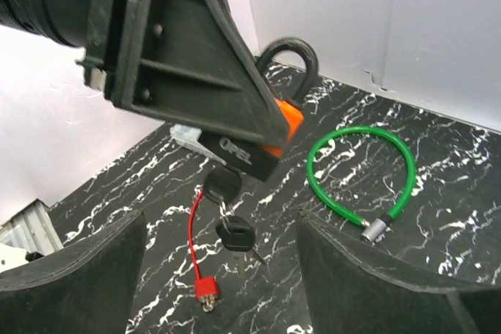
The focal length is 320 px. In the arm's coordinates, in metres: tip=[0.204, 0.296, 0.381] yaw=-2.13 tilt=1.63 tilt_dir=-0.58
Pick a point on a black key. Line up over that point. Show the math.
Black key: pixel (222, 181)
Spot straight below the gripper: below the image
Error right in the image: about 0.002 m
Error up in the image: about 0.036 m
Image right, in the arm's axes = (cos(yaw), sin(yaw)) = (cos(-2.13), sin(-2.13)) = (-0.531, -0.848)
Image up, in the arm's axes = (-sin(yaw), cos(yaw)) = (0.848, -0.531)
Move = error right * image right + error up * image up = 0.002 * (-0.531, -0.848) + 0.036 * (0.848, -0.531) = (0.029, -0.021) m
Goal = tip + move = (0.204, 0.296) + (0.029, -0.021) = (0.233, 0.275) m
Length of the move = sqrt(0.029^2 + (-0.021)^2) = 0.036 m
Lined up to begin with (within 0.02 m)? 0.036 >= 0.02, so no
